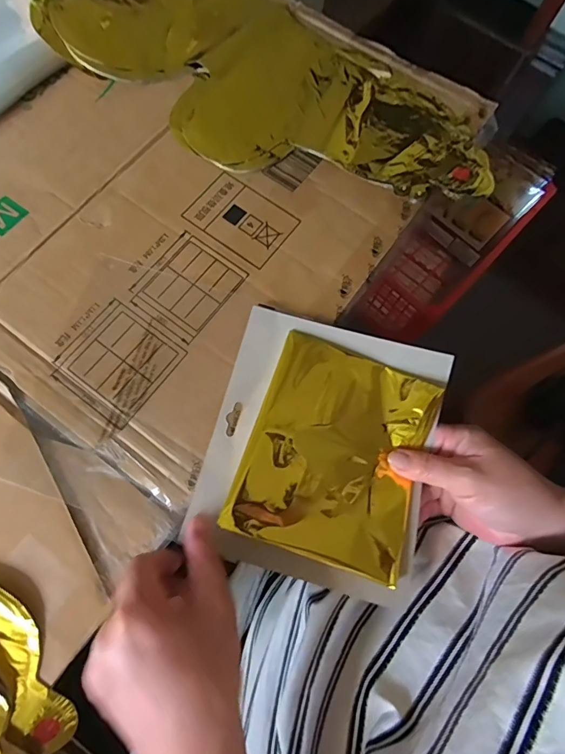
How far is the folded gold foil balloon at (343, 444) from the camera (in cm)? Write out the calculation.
Edge pixels: (377, 360), (306, 558)
Real span: about 15.7 cm
Apparent span = sqrt((377 - 306)^2 + (558 - 360)^2) = 210 px
Focal length: about 420 px
Distance = focal length * real span / apparent span = 420 * 15.7 / 210 = 31.4 cm
